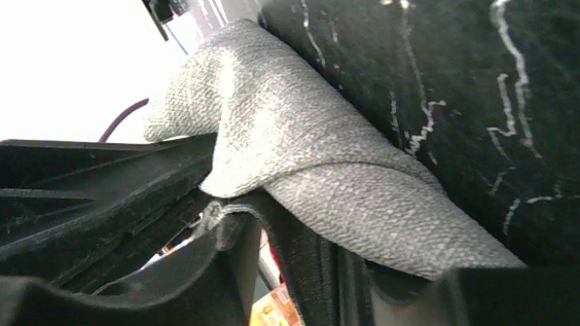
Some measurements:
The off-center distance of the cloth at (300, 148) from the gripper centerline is 4 mm right.
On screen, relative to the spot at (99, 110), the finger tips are lower.
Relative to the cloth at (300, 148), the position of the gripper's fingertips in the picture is lower.
